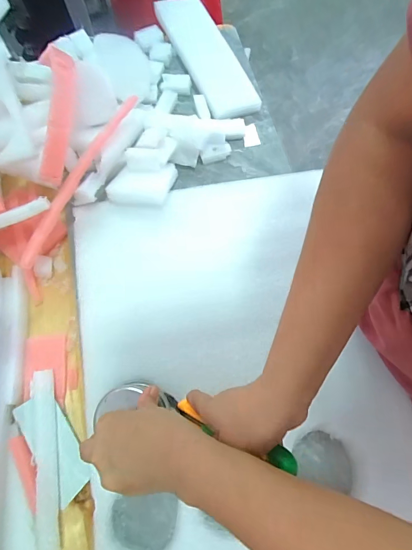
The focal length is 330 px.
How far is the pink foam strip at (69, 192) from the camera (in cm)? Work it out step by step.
Edge pixels: (129, 97), (20, 267)
Actual size: about 27.9 cm
Apparent size = sqrt((129 - 20)^2 + (267 - 97)^2) = 202 px
Distance from the camera = focal length * actual size / apparent size = 330 * 27.9 / 202 = 45.6 cm
